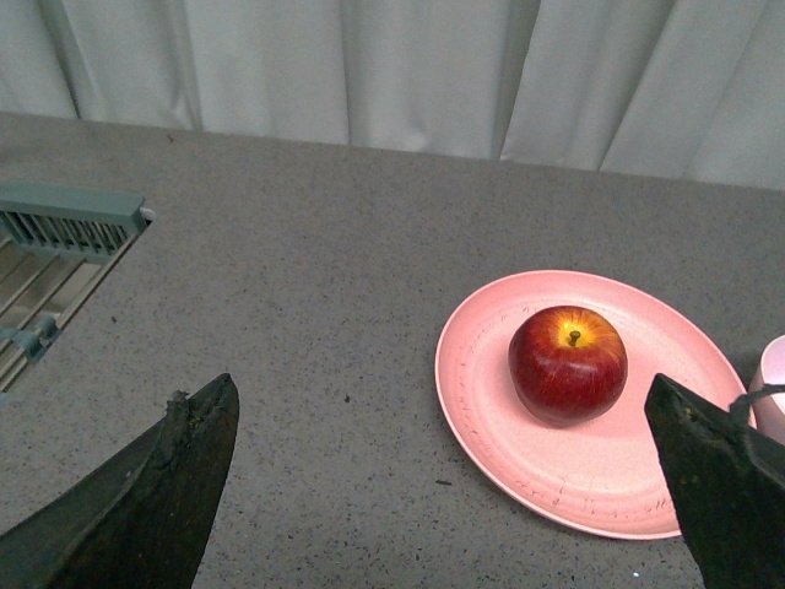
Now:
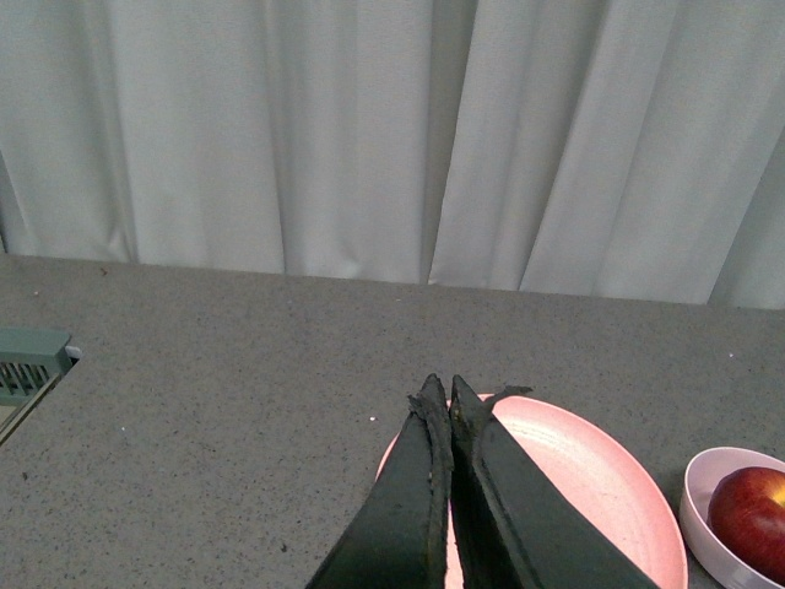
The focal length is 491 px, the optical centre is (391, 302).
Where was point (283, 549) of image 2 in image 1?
[346, 399]
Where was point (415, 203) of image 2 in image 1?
[492, 65]
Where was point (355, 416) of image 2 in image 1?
[418, 286]
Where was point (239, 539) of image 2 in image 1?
[305, 387]
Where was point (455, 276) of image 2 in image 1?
[530, 152]
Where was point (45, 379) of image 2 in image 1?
[124, 239]
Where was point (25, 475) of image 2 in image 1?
[113, 319]
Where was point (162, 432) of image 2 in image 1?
[232, 290]
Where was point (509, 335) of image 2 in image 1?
[585, 216]
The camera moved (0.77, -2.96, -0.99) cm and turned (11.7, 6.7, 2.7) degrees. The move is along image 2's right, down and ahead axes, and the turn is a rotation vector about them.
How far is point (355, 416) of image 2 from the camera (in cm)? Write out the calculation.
Same point in image 1: (418, 286)
Lens distortion: small
With the camera's turn undone = (418, 286) rotated by (-11.7, -6.7, -2.7) degrees = (362, 387)
Parallax in y = 387 - 416 = -29 px
Pixels from centre = 387 - 302 = 85 px
Depth = (focal length · move down - pixels from centre · move ahead) / parallax = (491 · (-2.96) - 85 · (-0.99)) / (-29) = (-1453.36 - (-84.15)) / (-29) = -1369.21 / (-29) = 47.2 cm
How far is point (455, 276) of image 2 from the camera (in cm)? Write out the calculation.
Same point in image 1: (530, 152)
Lens distortion: small
With the camera's turn undone = (530, 152) rotated by (-11.7, -6.7, -2.7) degrees = (461, 254)
Parallax in y = 254 - 276 = -22 px
Pixels from centre = 254 - 302 = -48 px
Depth = (focal length · move down - pixels from centre · move ahead) / parallax = (491 · (-2.96) - (-48) · (-0.99)) / (-22) = (-1453.36 - 47.52) / (-22) = -1500.88 / (-22) = 68.2 cm
